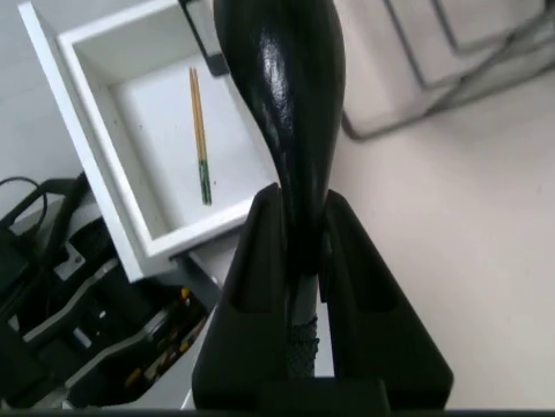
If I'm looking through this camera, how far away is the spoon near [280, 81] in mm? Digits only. 94
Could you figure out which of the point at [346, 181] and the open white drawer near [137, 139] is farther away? open white drawer near [137, 139]
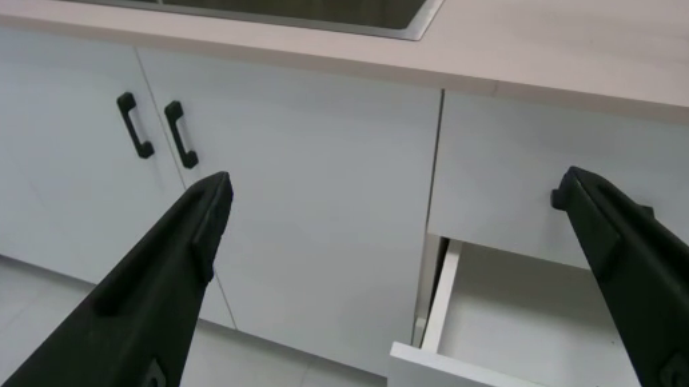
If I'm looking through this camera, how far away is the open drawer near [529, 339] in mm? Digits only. 640
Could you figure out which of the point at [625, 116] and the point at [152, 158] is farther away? point at [152, 158]
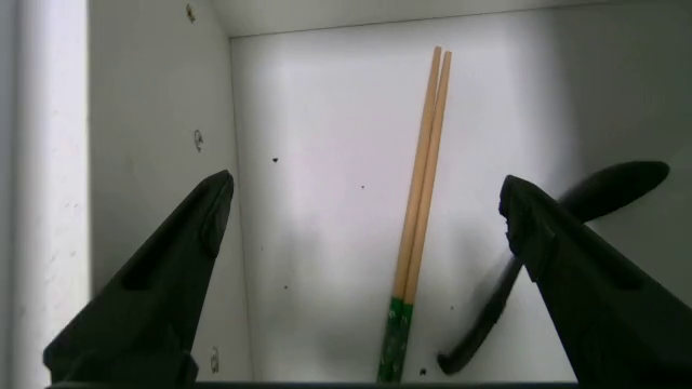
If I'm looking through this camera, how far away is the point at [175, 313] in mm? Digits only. 78
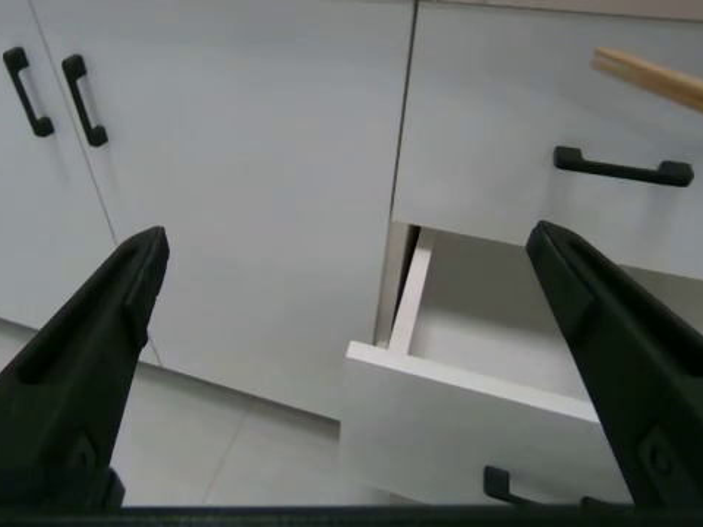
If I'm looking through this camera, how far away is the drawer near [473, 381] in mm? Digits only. 370
